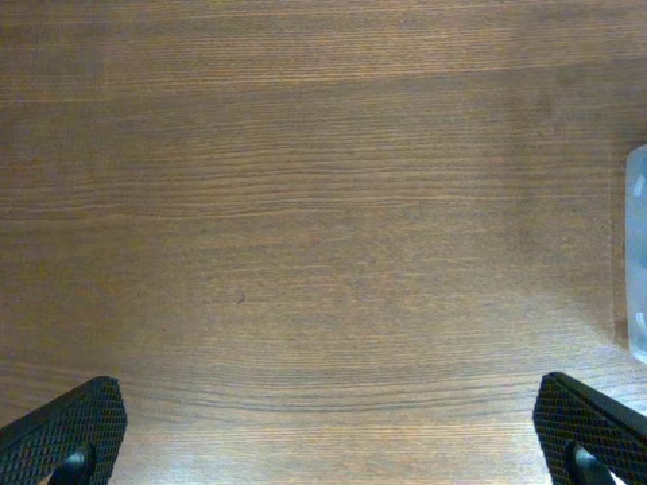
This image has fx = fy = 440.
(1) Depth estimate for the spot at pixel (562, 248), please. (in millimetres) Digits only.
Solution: 337
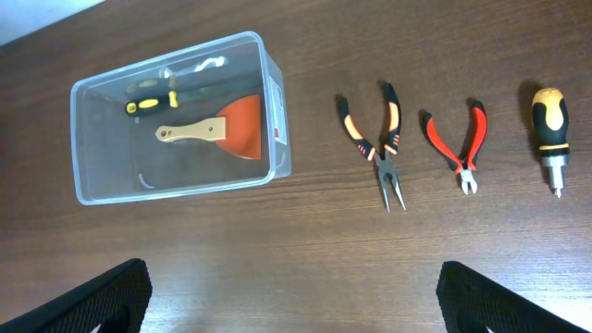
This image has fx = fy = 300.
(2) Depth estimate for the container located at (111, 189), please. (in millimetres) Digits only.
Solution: 476
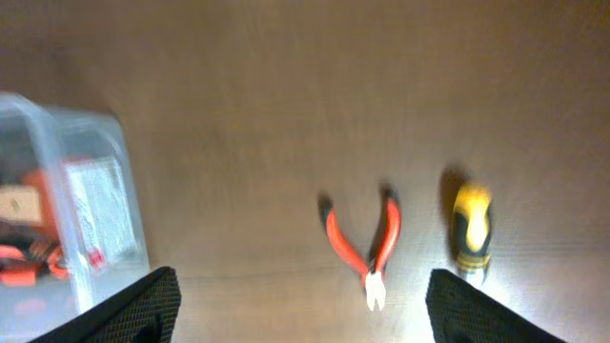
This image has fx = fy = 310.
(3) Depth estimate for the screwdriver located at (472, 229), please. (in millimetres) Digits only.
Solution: 254
